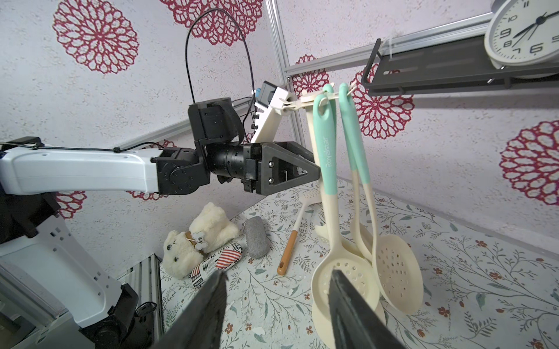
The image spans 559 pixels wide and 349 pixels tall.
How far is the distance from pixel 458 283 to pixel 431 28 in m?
0.49

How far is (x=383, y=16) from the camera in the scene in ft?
1.57

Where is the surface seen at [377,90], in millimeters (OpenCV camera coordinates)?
(242, -181, 473)

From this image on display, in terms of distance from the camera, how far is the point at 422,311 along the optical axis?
14.54 inches

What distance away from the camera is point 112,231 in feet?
2.12

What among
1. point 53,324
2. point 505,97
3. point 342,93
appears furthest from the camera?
point 53,324

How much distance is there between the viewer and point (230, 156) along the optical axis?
0.30m

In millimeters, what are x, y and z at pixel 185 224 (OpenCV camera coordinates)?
(-363, 197, 772)

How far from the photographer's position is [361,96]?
2.043ft

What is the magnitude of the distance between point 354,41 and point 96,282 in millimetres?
794

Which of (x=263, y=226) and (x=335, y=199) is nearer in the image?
(x=335, y=199)

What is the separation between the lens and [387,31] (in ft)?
1.59

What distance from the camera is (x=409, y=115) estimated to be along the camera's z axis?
0.53 metres

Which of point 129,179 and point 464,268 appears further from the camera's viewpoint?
point 464,268

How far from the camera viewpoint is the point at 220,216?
2.039 ft

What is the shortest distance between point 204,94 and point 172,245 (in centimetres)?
48.2

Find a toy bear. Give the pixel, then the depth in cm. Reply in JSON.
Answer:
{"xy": [200, 238], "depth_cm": 60.4}

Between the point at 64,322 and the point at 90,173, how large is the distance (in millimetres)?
621
